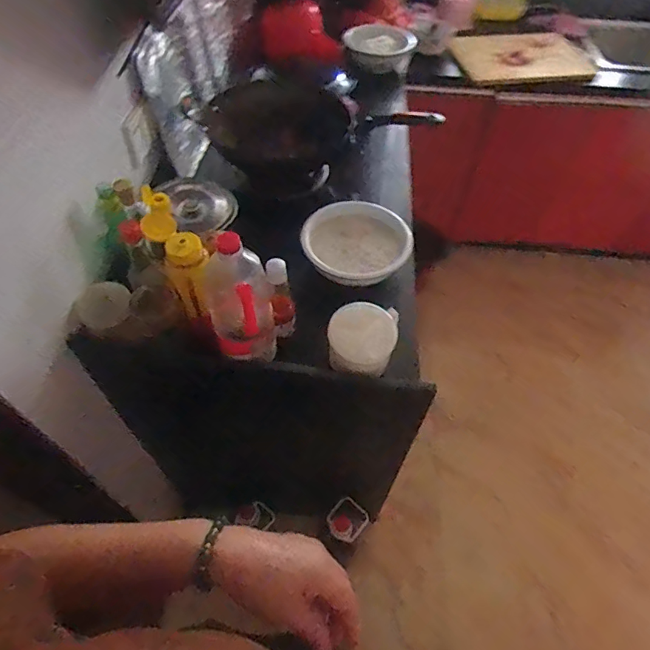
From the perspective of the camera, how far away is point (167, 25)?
3.164ft

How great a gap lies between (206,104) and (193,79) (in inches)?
3.94

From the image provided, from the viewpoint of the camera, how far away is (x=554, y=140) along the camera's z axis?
1.81m

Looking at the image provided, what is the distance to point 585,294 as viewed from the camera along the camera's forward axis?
196.8 centimetres

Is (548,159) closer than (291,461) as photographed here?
No

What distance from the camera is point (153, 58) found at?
916 mm

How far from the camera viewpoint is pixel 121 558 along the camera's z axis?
1.223 ft

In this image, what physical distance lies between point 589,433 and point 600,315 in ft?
1.63

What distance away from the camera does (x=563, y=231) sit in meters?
2.05

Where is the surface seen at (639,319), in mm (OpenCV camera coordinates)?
(1274, -23, 1870)

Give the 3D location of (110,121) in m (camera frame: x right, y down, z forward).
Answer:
(-0.398, -0.378, 0.860)

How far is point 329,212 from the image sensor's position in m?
1.01

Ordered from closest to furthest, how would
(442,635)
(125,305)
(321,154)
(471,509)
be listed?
(125,305) → (321,154) → (442,635) → (471,509)

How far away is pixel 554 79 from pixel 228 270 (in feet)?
4.98

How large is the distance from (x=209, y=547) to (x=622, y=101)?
2053 millimetres

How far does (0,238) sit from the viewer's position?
0.59 meters

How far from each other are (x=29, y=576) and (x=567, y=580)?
160.7 cm

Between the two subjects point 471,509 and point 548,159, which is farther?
point 548,159

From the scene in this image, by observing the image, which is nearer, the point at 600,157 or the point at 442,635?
the point at 442,635

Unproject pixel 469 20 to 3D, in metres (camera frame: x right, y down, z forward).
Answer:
(0.557, -1.177, 1.785)

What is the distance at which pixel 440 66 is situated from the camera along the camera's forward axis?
5.070ft

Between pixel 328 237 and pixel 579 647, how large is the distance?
1319 mm

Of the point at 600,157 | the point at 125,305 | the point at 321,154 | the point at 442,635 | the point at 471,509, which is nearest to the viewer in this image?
the point at 125,305
